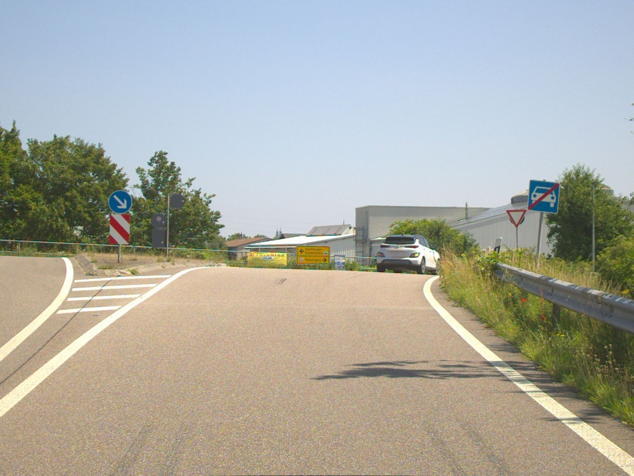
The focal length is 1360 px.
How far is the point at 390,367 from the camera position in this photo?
43.5 feet

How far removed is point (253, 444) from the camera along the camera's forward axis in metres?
9.02

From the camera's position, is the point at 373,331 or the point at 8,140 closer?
the point at 373,331

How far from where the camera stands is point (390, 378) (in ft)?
41.1

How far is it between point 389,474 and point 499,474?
0.64m

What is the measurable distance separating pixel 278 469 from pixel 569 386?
4709 mm

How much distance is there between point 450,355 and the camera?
1453 centimetres

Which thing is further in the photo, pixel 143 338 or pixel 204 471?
pixel 143 338

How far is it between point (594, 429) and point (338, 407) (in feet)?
6.78

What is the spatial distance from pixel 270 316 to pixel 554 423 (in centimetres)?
1014

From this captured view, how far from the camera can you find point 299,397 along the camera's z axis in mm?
11186

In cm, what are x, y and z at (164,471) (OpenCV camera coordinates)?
(-90, 137, 804)

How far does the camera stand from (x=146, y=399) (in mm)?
10909

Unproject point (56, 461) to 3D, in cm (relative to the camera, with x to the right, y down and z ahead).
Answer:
(-160, 136, 832)

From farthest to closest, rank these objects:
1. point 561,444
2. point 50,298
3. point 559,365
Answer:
1. point 50,298
2. point 559,365
3. point 561,444

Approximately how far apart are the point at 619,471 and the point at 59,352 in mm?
7674

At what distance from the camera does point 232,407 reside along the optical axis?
10.6m

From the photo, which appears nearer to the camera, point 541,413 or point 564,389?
point 541,413

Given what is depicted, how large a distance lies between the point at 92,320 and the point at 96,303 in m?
3.52

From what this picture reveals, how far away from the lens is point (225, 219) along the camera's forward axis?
250ft

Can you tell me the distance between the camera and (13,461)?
8.23 meters

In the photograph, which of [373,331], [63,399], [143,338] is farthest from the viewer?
[373,331]

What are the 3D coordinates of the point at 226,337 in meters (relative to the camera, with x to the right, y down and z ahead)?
(-1.08, 1.18, 16.22)
